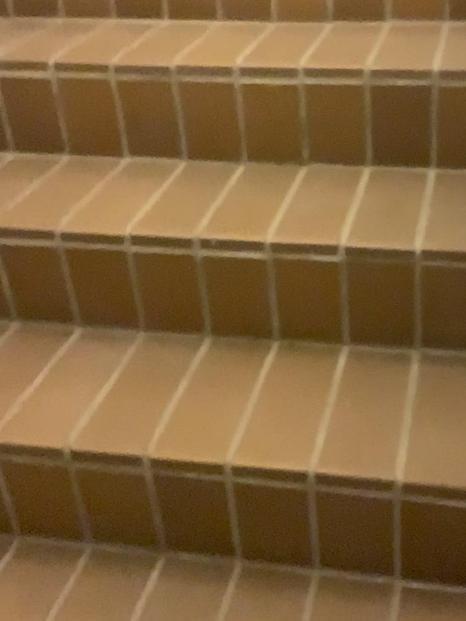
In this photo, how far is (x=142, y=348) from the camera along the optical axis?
59.3 inches

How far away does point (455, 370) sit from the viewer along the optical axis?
4.55ft

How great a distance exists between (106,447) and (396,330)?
443 millimetres

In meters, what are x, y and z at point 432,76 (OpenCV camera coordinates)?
(0.32, -0.37, 1.50)

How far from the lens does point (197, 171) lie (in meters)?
1.60

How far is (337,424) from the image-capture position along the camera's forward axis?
4.22 ft

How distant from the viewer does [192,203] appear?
151 centimetres

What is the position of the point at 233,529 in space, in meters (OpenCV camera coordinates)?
(0.00, 0.29, 1.31)

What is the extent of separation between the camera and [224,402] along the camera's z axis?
136 cm

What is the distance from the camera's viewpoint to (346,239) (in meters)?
1.37

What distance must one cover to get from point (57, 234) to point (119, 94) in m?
0.31

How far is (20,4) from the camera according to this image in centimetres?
191

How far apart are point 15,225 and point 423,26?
2.52 feet

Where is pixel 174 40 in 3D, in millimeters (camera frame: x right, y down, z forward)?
(-104, -476, 1698)

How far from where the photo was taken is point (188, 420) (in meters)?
1.33
